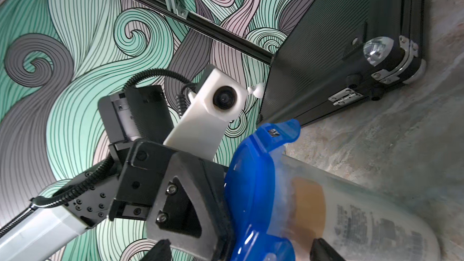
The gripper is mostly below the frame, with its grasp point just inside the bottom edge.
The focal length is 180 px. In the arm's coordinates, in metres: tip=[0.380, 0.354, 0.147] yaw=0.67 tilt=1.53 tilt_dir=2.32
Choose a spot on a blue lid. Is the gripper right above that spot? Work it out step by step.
Blue lid: pixel (262, 260)
Spot straight below the gripper: (237, 248)
Error right in the image ≈ 0.012 m
Error up in the image ≈ -0.009 m
Image right, in the arm's axes = (cos(yaw), sin(yaw)) = (cos(0.67), sin(0.67)) = (0.784, 0.621)
Image up, in the arm's axes = (-sin(yaw), cos(yaw)) = (-0.621, 0.784)
Move = error right × image right + error up × image up = 0.012 × (0.784, 0.621) + (-0.009) × (-0.621, 0.784) = (0.015, 0.000) m
New position = tip + move = (0.380, 0.354) + (0.015, 0.000) = (0.395, 0.354) m
Length of the move = √(0.015² + 0.000²) = 0.015 m
Lined up (within 0.02 m)? 0.015 < 0.02, so yes
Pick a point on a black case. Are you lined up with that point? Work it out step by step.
Black case: pixel (324, 77)
Spot straight below the gripper: (237, 248)
Error right in the image ≈ 0.087 m
Error up in the image ≈ 0.174 m
Image right, in the arm's axes = (cos(yaw), sin(yaw)) = (cos(0.67), sin(0.67)) = (0.784, 0.621)
Image up, in the arm's axes = (-sin(yaw), cos(yaw)) = (-0.621, 0.784)
Move = error right × image right + error up × image up = 0.087 × (0.784, 0.621) + 0.174 × (-0.621, 0.784) = (-0.040, 0.190) m
New position = tip + move = (0.380, 0.354) + (-0.040, 0.190) = (0.340, 0.544) m
Length of the move = √((-0.040)² + 0.190²) = 0.194 m
Lined up (within 0.02 m)? 0.194 ≥ 0.02, so no
